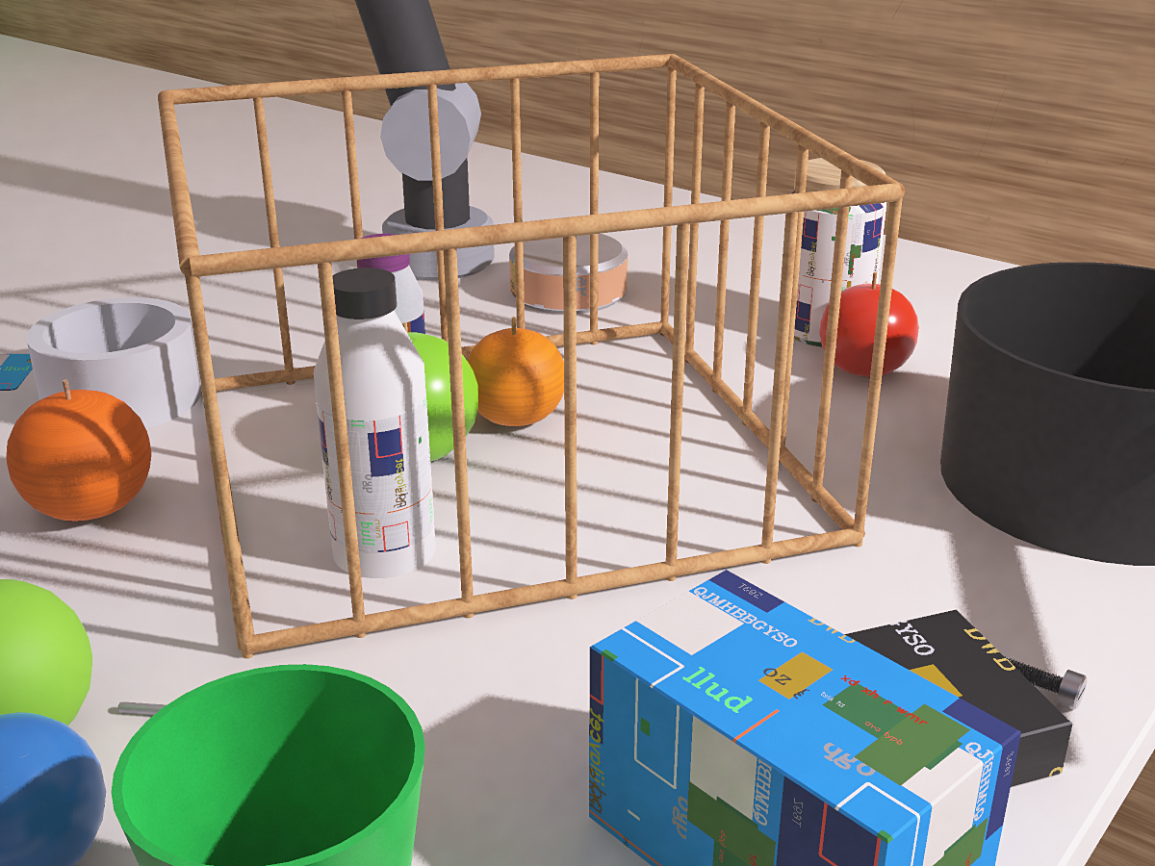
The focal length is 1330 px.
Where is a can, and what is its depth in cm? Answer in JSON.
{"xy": [550, 273], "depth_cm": 91.6}
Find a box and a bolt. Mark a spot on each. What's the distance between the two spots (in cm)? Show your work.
Box: pixel (784, 744), depth ≈ 41.7 cm
Bolt: pixel (1059, 685), depth ≈ 55.5 cm
Gap across the image ≈ 13.6 cm
Depth gap = 55.5 - 41.7 = 13.8 cm
Distance = √(gap across the image² + depth gap²) = √(13.6² + 13.8²) = 19.4 cm
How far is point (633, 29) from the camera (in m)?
1.15
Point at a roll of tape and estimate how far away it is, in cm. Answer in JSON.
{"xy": [122, 374], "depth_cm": 76.1}
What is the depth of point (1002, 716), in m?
0.51
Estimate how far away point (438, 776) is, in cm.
52.1
